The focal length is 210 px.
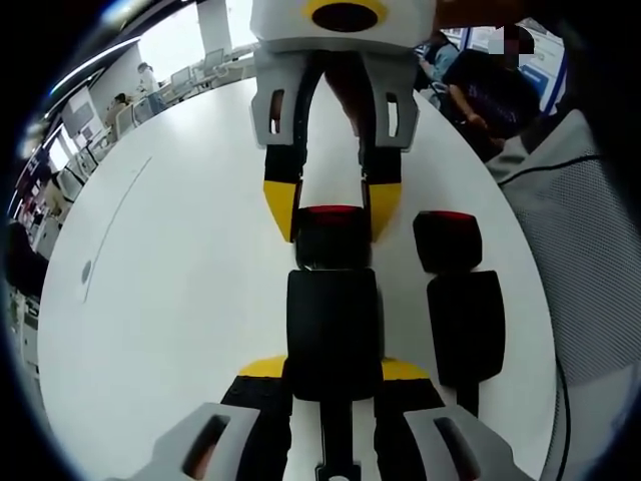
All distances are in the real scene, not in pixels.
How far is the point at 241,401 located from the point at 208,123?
42.1 centimetres

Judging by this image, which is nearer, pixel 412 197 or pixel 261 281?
pixel 261 281

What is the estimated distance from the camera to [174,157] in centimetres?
24.2

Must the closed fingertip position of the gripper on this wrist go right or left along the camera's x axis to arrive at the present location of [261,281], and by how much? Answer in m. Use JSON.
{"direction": "left", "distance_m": 0.055}

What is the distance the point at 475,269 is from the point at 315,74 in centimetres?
19.4

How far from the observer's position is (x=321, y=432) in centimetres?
10.3

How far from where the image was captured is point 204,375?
0.388 feet

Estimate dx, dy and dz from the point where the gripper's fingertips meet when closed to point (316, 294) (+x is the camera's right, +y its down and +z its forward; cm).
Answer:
(-1.1, -3.8, 0.0)

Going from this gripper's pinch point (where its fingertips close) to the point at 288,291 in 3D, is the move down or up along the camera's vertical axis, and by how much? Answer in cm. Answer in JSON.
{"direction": "up", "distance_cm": 3.9}

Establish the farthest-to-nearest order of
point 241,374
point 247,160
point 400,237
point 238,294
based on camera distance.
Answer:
1. point 247,160
2. point 400,237
3. point 238,294
4. point 241,374

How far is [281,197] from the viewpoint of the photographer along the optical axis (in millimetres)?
135

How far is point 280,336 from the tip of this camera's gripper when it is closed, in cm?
4.2

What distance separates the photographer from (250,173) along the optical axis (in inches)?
8.18

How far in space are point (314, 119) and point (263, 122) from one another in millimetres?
197

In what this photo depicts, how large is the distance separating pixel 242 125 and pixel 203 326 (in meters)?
0.291

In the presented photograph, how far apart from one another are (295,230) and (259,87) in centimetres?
10.6

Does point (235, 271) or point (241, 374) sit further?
point (235, 271)

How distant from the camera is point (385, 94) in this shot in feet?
0.317

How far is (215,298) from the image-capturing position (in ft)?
0.478

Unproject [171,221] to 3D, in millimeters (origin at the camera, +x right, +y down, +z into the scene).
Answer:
(-172, -37, 181)

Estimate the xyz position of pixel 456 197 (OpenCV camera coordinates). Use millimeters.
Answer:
(134, -62, 193)

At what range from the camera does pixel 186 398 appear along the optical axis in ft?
0.352

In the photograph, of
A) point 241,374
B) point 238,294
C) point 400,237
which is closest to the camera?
point 241,374

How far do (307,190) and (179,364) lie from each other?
7.46 inches

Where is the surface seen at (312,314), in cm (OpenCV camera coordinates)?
(-1.0, 3.1, 11.0)

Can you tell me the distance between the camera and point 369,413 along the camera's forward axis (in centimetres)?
11.0

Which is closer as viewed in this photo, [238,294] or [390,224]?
[238,294]
